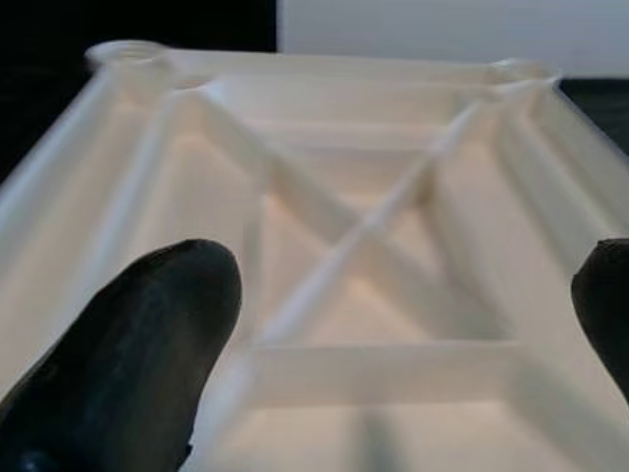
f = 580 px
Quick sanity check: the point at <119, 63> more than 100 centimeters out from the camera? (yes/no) No
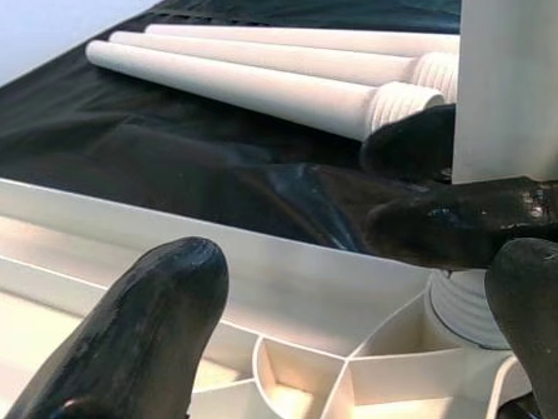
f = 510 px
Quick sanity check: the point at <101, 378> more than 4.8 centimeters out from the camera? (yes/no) Yes
